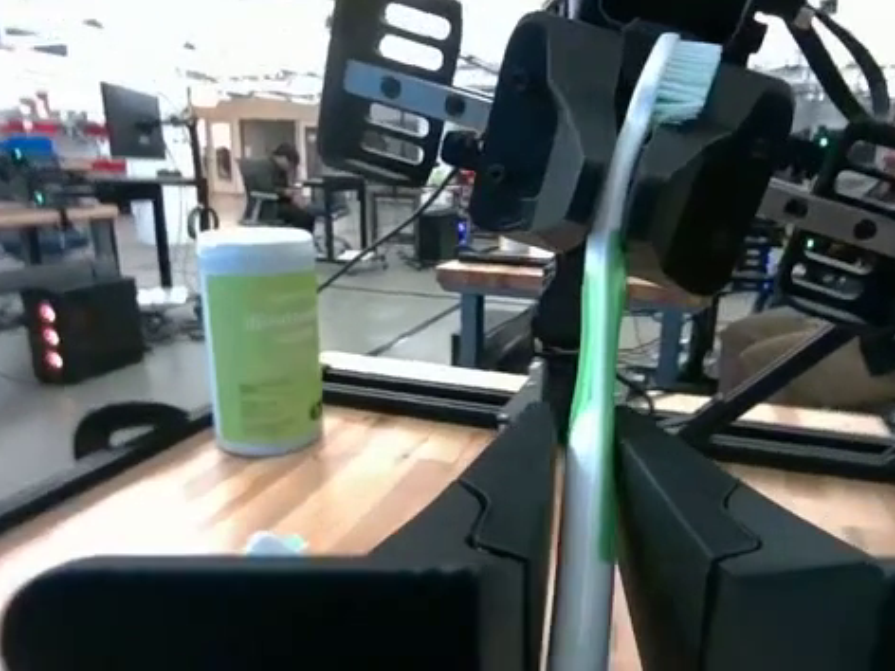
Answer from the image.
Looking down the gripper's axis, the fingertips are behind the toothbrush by 3.2 inches.
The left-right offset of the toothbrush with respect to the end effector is 1.1 inches to the right.
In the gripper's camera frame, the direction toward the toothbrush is up.
